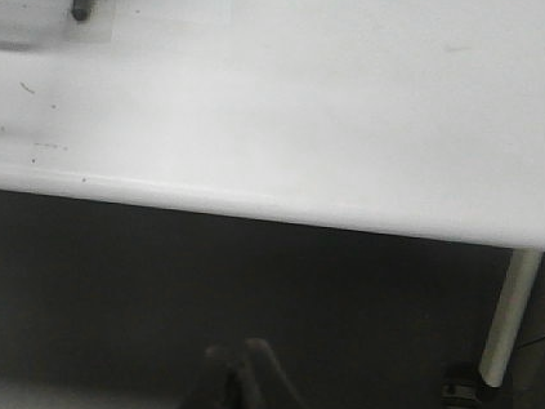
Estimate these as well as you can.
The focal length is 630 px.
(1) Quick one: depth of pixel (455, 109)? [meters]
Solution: 0.409m
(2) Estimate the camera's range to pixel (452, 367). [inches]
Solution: 43.0in
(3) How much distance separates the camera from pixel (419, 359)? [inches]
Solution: 43.0in
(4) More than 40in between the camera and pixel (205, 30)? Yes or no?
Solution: No
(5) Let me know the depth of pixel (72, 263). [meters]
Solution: 1.094m
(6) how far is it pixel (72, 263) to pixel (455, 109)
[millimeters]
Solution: 843mm
